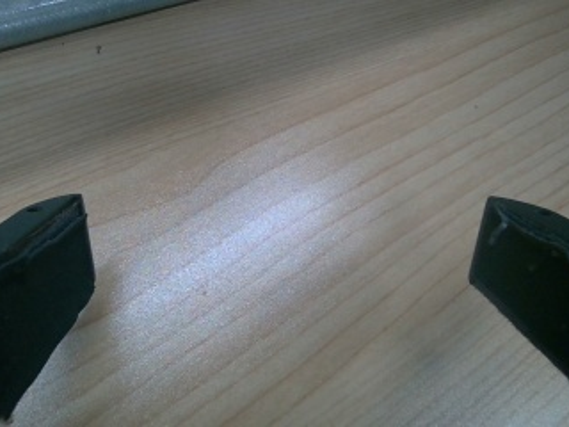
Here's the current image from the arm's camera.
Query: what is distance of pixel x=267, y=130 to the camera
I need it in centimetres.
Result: About 13.8 cm.
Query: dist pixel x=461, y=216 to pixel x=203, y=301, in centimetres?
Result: About 9.3 cm.
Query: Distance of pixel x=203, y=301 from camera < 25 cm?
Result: Yes.
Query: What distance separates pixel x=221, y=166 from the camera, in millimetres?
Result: About 127 mm.
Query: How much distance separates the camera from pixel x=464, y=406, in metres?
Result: About 0.110 m.
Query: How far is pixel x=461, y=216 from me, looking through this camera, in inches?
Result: About 5.4 in.
